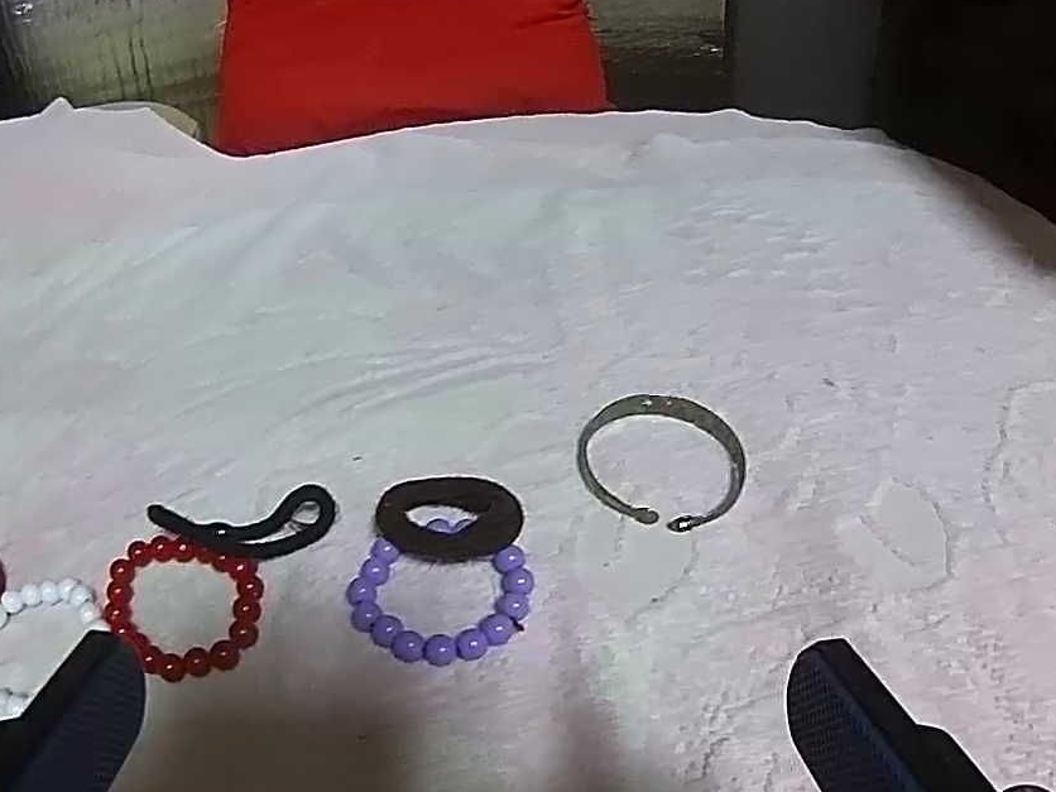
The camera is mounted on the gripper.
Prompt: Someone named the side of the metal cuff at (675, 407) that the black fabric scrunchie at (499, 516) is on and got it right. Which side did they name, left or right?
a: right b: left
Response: b

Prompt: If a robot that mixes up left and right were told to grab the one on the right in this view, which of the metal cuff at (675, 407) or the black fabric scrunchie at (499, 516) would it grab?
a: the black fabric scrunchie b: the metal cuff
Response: a

